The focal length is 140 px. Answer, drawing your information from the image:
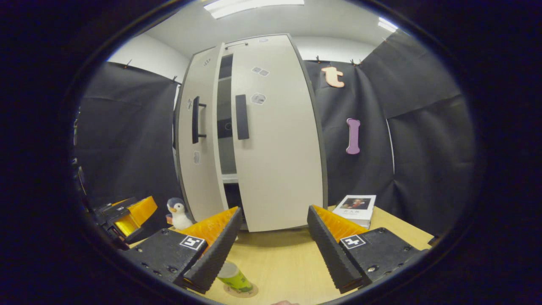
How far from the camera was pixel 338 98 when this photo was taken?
872 mm

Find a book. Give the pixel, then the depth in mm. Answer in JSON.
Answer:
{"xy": [356, 208], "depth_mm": 497}

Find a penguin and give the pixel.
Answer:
(177, 213)

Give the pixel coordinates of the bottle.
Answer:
(235, 277)

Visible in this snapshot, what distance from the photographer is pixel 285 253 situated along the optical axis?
38.1 centimetres

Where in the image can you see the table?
(279, 262)

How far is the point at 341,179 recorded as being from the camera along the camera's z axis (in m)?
0.882

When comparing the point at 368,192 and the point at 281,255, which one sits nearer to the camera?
the point at 281,255

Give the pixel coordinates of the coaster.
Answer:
[254, 289]

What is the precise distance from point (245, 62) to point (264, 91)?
177mm

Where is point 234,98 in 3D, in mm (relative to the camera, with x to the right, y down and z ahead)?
(-114, -198, 369)

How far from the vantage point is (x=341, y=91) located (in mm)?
869

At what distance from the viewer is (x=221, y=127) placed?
723 mm

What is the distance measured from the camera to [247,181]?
0.367 meters

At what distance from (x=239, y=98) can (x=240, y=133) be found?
0.407 ft

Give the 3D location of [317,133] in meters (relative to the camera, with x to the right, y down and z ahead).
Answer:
(0.138, -0.075, 0.386)

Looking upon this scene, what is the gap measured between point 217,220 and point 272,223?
306mm

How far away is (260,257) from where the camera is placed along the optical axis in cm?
36.3

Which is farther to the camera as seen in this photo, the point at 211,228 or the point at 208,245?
the point at 211,228

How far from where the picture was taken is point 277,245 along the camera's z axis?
17.12 inches

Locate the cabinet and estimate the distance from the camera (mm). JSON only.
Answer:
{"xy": [254, 135], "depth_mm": 373}

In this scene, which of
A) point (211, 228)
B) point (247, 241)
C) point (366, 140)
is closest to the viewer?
point (211, 228)

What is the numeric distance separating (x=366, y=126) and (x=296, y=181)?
34.24 inches
